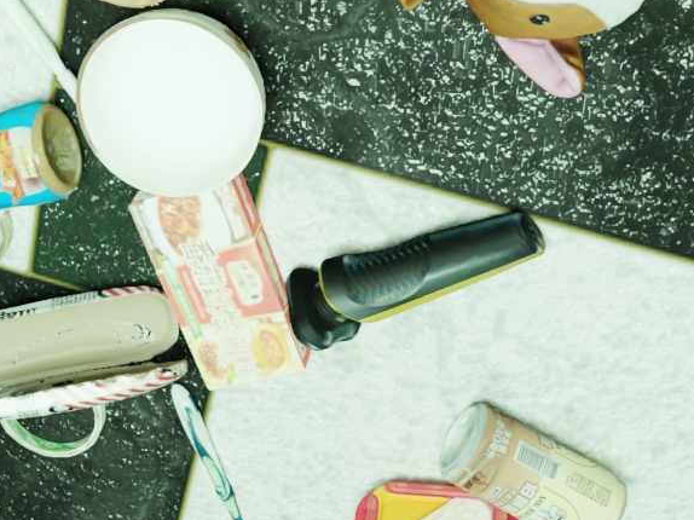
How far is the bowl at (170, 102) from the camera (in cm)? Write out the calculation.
Opposite edges: (74, 102), (265, 102)
Actual size ~ 11.6 cm
Apparent size = 265 - 74 = 191 px
Focal length ~ 1110 px
Distance = focal length * actual size / apparent size = 1110 * 11.6 / 191 = 67.4 cm
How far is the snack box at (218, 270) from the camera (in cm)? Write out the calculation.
Opposite edges: (188, 196), (255, 380)
Actual size ~ 13.4 cm
Apparent size = sqrt((255 - 188)**2 + (380 - 196)**2) = 196 px
Distance = focal length * actual size / apparent size = 1110 * 13.4 / 196 = 75.9 cm
